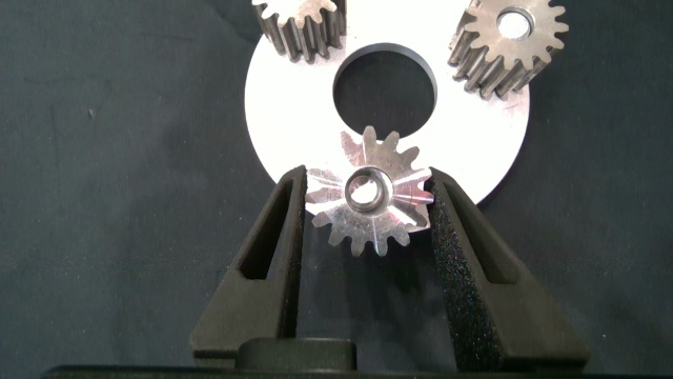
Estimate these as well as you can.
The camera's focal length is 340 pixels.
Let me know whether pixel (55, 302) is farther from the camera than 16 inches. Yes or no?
no

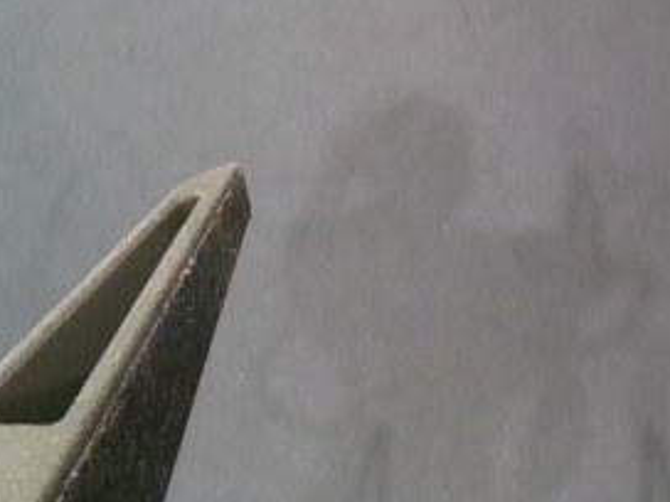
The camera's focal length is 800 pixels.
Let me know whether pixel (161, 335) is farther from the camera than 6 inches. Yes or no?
no

